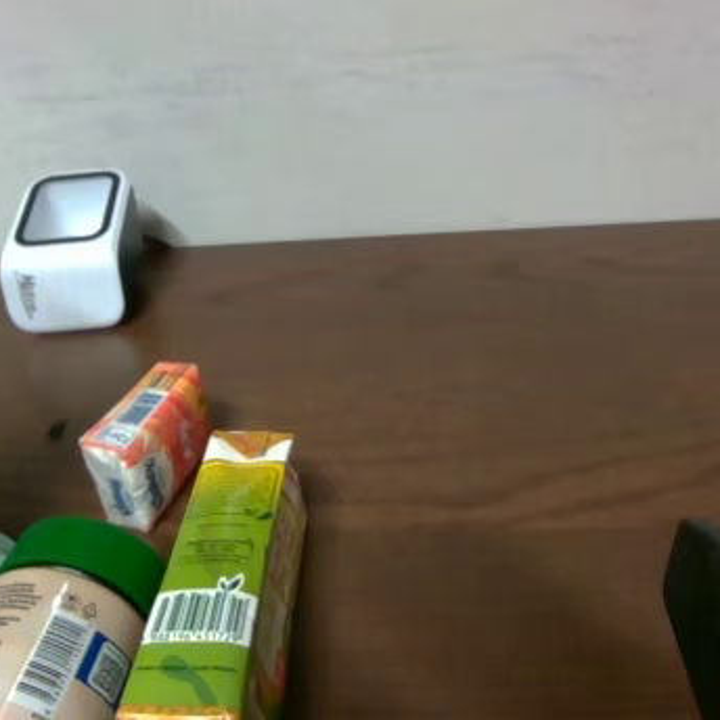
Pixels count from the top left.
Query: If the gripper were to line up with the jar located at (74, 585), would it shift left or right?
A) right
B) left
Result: B)
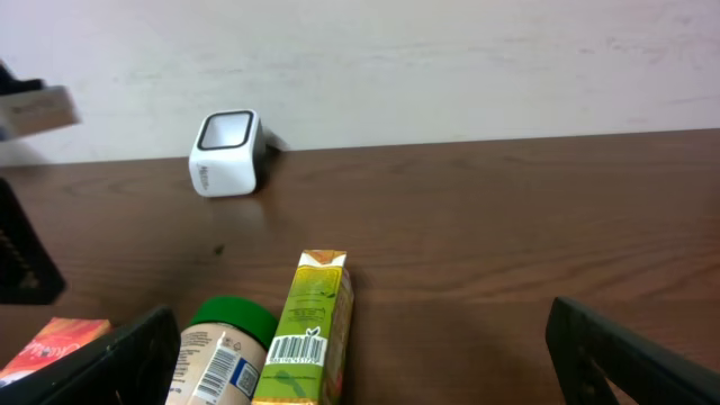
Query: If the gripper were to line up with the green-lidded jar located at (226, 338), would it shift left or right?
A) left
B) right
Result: A)
